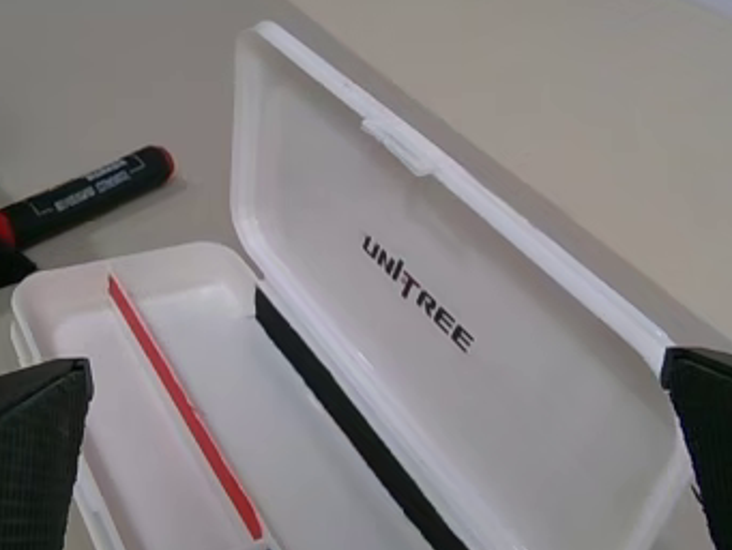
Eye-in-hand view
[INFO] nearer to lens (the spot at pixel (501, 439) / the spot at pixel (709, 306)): spot at pixel (501, 439)
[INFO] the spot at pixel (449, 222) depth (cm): 23.1
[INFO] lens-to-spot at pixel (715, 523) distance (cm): 9.3
